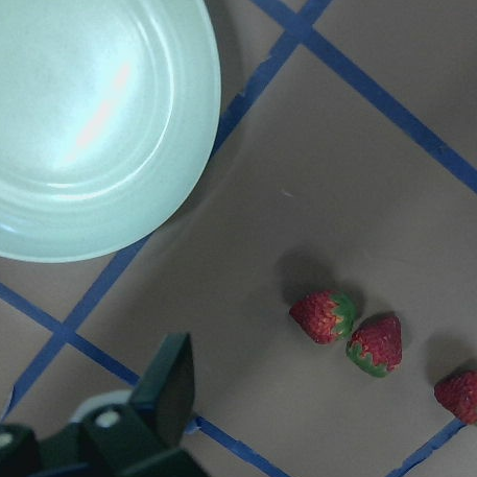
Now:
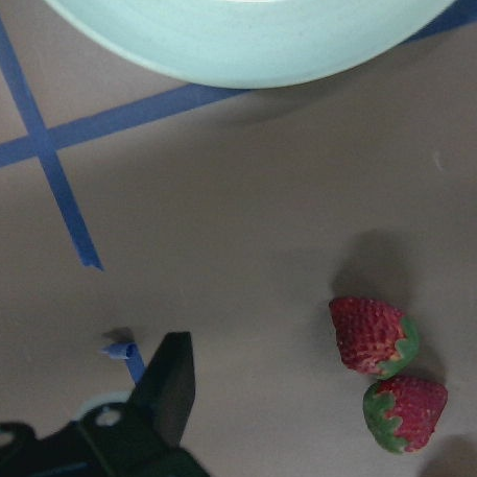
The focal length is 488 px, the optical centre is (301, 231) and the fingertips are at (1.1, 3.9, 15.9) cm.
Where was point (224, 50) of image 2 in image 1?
[125, 220]
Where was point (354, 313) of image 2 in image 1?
[301, 310]
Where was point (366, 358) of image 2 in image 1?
[323, 331]
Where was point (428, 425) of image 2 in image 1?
[391, 345]
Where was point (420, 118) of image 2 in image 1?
[259, 178]
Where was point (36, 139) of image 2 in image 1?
[59, 333]
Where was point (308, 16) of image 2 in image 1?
[158, 170]
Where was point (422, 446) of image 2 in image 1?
[398, 360]
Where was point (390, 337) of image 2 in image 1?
[327, 311]
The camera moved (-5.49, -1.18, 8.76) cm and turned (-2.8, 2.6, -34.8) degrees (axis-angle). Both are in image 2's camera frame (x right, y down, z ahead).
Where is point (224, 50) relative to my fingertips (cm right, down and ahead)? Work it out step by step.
Match in image 1: (125, 220)
Lens distortion: small
Corrected for the turn = (125, 220) rotated by (2.8, -2.6, 34.8) degrees = (146, 90)
Shift in x = 146 - 224 = -78 px
Pixels from centre = 146 - 301 = -155 px
Depth = (focal length × move right - pixels from centre × move ahead) / shift = (488 × (-5.49) - (-155) × 8.76) / (-78) = (-2679.12 - (-1357.8)) / (-78) = -1321.32 / (-78) = 16.9 cm
Right of the camera = (x - centre x) × depth / focal length = (224 - 301) × 16.9 / 488 = -2.7 cm
Down from the camera = (y - centre y) × depth / focal length = (50 - 231) × 16.9 / 488 = -6.3 cm
Offset = (right, down, depth) - fingertips = (-2.7, -6.3, 16.9) - (1.1, 3.9, 15.9) = (-3.8, -10.2, 1.0) cm
Between the fingers? no
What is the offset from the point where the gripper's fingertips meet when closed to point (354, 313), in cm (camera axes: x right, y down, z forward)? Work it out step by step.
Match in image 1: (301, 310)
Lens distortion: small
Corrected for the turn = (301, 310) rotated by (2.8, -2.6, 34.8) degrees = (242, 267)
Shift in x = 242 - 354 = -112 px
Pixels from centre = 242 - 301 = -59 px
Depth = (focal length × move right - pixels from centre × move ahead) / shift = (488 × (-5.49) - (-59) × 8.76) / (-112) = (-2679.12 - (-516.84)) / (-112) = -2162.28 / (-112) = 19.3 cm
Right of the camera = (x - centre x) × depth / focal length = (354 - 301) × 19.3 / 488 = 2.1 cm
Down from the camera = (y - centre y) × depth / focal length = (313 - 231) × 19.3 / 488 = 3.2 cm
Offset = (right, down, depth) - fingertips = (2.1, 3.2, 19.3) - (1.1, 3.9, 15.9) = (1.0, -0.7, 3.4) cm
Between the fingers? no
